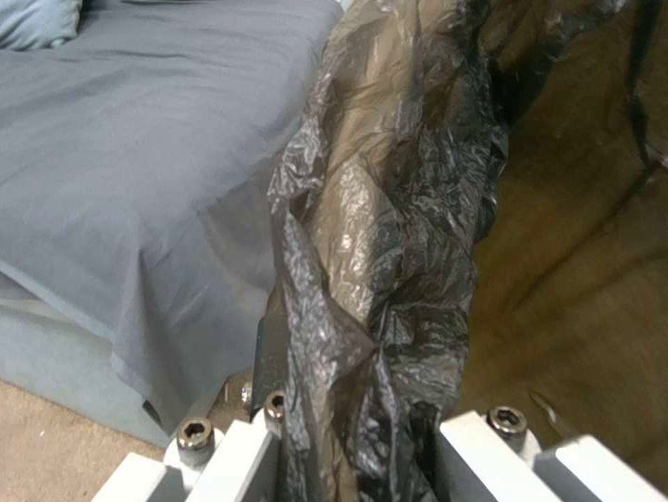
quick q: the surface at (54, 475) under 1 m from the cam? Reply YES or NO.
YES.
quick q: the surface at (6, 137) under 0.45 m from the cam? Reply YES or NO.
NO.
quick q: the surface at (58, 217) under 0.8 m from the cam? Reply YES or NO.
YES.
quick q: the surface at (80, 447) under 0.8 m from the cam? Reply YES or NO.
YES.
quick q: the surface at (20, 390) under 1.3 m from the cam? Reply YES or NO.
YES.
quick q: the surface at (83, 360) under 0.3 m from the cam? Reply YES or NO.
NO.
